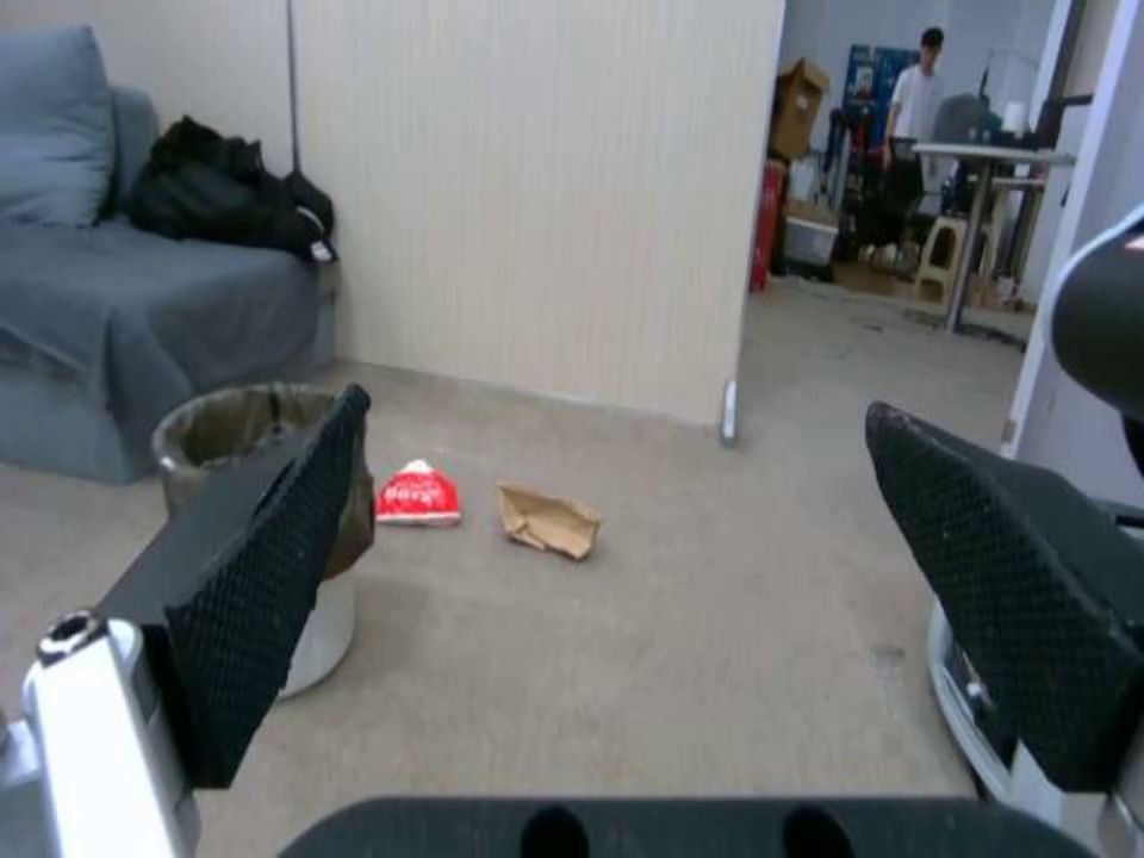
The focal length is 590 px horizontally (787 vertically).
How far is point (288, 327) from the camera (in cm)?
147.6
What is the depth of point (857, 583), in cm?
109.3
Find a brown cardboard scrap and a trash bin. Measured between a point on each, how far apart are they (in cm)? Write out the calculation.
Brown cardboard scrap: pixel (546, 522), depth ≈ 108.1 cm
Trash bin: pixel (212, 430), depth ≈ 79.5 cm
Difference in the image plane ≈ 46.1 cm
Depth difference = 108.1 - 79.5 = 28.6 cm
Total distance = √(difference in the image plane² + depth difference²) = √(46.1² + 28.6²) = 54.3 cm
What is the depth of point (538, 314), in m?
1.690
